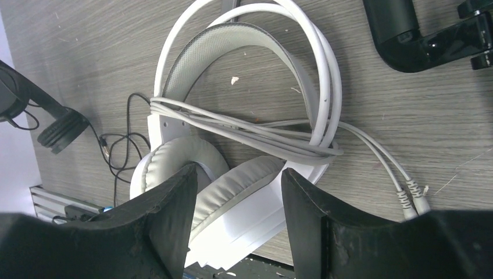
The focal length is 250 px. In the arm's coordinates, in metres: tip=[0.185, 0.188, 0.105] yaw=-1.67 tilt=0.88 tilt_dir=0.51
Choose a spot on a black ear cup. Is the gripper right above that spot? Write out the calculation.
Black ear cup: at (62, 132)
Where the gripper would land: (274, 157)
Offset right in the picture ≈ -0.316 m
Offset up in the picture ≈ -0.006 m (measured in the arm's xy plane; from this camera angle, the point appears above the landing spot)
Picture right, in the arm's axes = (cos(yaw), sin(yaw)) = (cos(-1.67), sin(-1.67)) = (-0.099, -0.995)
Picture up, in the arm's axes = (-sin(yaw), cos(yaw)) = (0.995, -0.099)
Move = offset right × picture right + offset up × picture up = -0.316 × (-0.099, -0.995) + (-0.006) × (0.995, -0.099) = (0.025, 0.315) m
New position = tip + move = (0.185, 0.188) + (0.025, 0.315) = (0.210, 0.503) m
Length of the move = √(0.025² + 0.315²) = 0.316 m
Lined up (within 0.02 m)? 0.316 ≥ 0.02, so no
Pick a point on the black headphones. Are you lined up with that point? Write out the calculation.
Black headphones: at (19, 91)
Where the gripper would land: (274, 157)
Offset right in the picture ≈ -0.301 m
Offset up in the picture ≈ 0.048 m
Picture right, in the arm's axes = (cos(yaw), sin(yaw)) = (cos(-1.67), sin(-1.67)) = (-0.099, -0.995)
Picture up, in the arm's axes = (-sin(yaw), cos(yaw)) = (0.995, -0.099)
Move = offset right × picture right + offset up × picture up = -0.301 × (-0.099, -0.995) + 0.048 × (0.995, -0.099) = (0.078, 0.295) m
New position = tip + move = (0.185, 0.188) + (0.078, 0.295) = (0.263, 0.483) m
Length of the move = √(0.078² + 0.295²) = 0.305 m
Lined up (within 0.02 m)? 0.305 ≥ 0.02, so no
